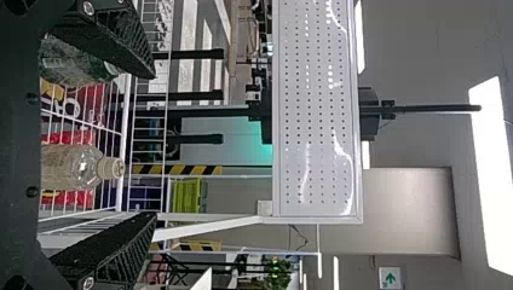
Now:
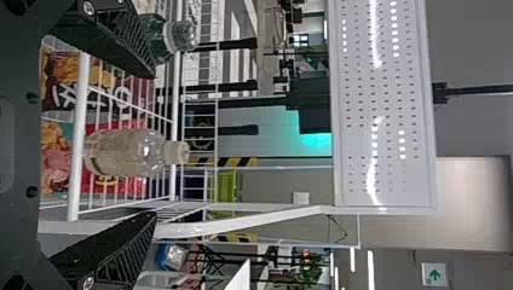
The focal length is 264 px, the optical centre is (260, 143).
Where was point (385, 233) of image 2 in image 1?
[343, 240]
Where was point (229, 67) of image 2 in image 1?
[200, 74]
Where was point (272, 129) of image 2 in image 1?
[237, 139]
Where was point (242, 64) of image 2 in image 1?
[214, 72]
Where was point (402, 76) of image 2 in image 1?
[334, 99]
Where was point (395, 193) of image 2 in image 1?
[326, 204]
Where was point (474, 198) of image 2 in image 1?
[422, 206]
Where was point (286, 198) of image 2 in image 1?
[250, 207]
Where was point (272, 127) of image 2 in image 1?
[237, 136]
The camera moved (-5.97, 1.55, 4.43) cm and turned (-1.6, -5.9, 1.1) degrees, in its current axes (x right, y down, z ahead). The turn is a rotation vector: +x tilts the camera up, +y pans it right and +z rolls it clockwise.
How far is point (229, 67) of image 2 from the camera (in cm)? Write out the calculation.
In image 1: (200, 74)
Lens distortion: small
With the camera's turn undone = (200, 74) rotated by (1.6, 5.9, -1.1) degrees = (226, 68)
Disparity in x = 226 - 229 = -3 px, too small to triangulate
Depth by eye ≈ 427.6 cm
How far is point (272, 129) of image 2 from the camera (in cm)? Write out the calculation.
In image 1: (237, 139)
Lens distortion: small
With the camera's turn undone = (237, 139) rotated by (1.6, 5.9, -1.1) degrees = (264, 132)
Disparity in x = 264 - 272 = -8 px, too small to triangulate
Depth by eye ≈ 227.2 cm
